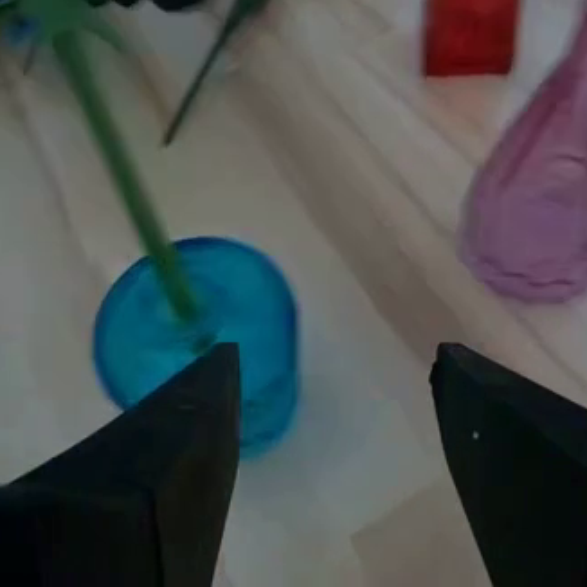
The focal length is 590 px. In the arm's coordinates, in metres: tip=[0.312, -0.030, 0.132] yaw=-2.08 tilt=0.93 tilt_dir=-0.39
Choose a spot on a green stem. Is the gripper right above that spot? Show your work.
Green stem: pixel (63, 44)
Going straight down, the gripper lands at: (376, 502)
Error right in the picture: about -0.058 m
Error up in the picture: about 0.072 m
Picture right, in the arm's axes = (cos(yaw), sin(yaw)) = (cos(-2.08), sin(-2.08)) = (-0.487, -0.873)
Picture up, in the arm's axes = (-sin(yaw), cos(yaw)) = (0.873, -0.487)
Move = error right * picture right + error up * picture up = -0.058 * (-0.487, -0.873) + 0.072 * (0.873, -0.487) = (0.091, 0.016) m
Goal = tip + move = (0.312, -0.030) + (0.091, 0.016) = (0.403, -0.014) m
Length of the move = sqrt(0.091^2 + 0.016^2) = 0.092 m
Lined up (within 0.02 m)? 0.092 >= 0.02, so no
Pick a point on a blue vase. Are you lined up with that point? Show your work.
Blue vase: pixel (148, 344)
Going straight down, the gripper lands at: (376, 502)
Error right in the picture: about -0.065 m
Error up in the picture: about 0.034 m
Picture right, in the arm's axes = (cos(yaw), sin(yaw)) = (cos(-2.08), sin(-2.08)) = (-0.487, -0.873)
Picture up, in the arm's axes = (-sin(yaw), cos(yaw)) = (0.873, -0.487)
Move = error right * picture right + error up * picture up = -0.065 * (-0.487, -0.873) + 0.034 * (0.873, -0.487) = (0.061, 0.040) m
Goal = tip + move = (0.312, -0.030) + (0.061, 0.040) = (0.373, 0.010) m
Length of the move = sqrt(0.061^2 + 0.040^2) = 0.073 m
Lined up (within 0.02 m)? 0.073 >= 0.02, so no
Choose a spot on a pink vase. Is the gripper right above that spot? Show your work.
Pink vase: pixel (557, 180)
Going straight down, the gripper lands at: (376, 502)
Error right in the picture: about 0.077 m
Error up in the picture: about 0.099 m
Picture right, in the arm's axes = (cos(yaw), sin(yaw)) = (cos(-2.08), sin(-2.08)) = (-0.487, -0.873)
Picture up, in the arm's axes = (-sin(yaw), cos(yaw)) = (0.873, -0.487)
Move = error right * picture right + error up * picture up = 0.077 * (-0.487, -0.873) + 0.099 * (0.873, -0.487) = (0.049, -0.115) m
Goal = tip + move = (0.312, -0.030) + (0.049, -0.115) = (0.361, -0.145) m
Length of the move = sqrt(0.049^2 + (-0.115)^2) = 0.125 m
Lined up (within 0.02 m)? 0.125 >= 0.02, so no
